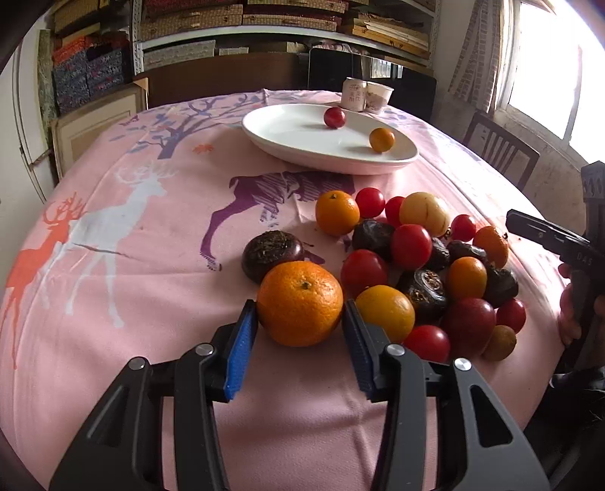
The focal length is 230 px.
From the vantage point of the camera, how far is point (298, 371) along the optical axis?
11.4 centimetres

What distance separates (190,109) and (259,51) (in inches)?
37.00

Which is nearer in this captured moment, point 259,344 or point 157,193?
point 259,344

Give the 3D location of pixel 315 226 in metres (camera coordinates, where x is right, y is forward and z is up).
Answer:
(0.014, 0.199, 0.019)

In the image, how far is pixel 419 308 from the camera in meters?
0.129

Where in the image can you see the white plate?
[295,147]

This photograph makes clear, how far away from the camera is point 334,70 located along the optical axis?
986 millimetres

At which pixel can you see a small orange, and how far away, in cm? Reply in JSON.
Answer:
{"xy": [382, 139], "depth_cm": 29.5}

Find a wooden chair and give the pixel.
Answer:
[498,150]

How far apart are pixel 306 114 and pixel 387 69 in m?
1.201

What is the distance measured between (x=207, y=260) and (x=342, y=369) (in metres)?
0.120

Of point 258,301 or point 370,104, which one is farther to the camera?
point 370,104

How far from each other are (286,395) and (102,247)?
0.651 feet

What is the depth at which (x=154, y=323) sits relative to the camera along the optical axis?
0.122m

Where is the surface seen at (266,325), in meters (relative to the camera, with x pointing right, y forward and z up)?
(-0.016, 0.110, -0.038)

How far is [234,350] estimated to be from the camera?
3.07 inches

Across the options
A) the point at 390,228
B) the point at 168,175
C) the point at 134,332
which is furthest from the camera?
the point at 168,175

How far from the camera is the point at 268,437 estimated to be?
8.5cm

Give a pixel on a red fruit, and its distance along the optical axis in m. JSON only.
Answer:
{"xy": [335, 117], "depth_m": 0.341}

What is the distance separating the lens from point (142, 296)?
0.440ft

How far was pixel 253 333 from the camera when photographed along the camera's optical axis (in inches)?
4.26

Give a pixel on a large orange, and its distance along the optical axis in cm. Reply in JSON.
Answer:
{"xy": [300, 302], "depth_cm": 10.4}
